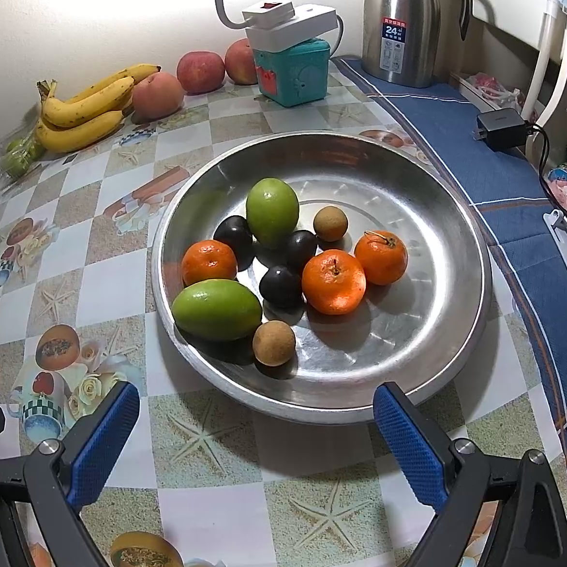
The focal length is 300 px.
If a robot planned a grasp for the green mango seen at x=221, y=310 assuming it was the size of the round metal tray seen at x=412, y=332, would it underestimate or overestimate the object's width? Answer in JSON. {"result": "overestimate"}
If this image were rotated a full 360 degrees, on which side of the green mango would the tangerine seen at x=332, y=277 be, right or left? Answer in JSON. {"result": "right"}
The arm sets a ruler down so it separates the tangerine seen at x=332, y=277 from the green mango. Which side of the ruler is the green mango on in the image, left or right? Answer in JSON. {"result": "left"}
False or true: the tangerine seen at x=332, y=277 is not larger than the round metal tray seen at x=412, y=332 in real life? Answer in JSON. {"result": "true"}
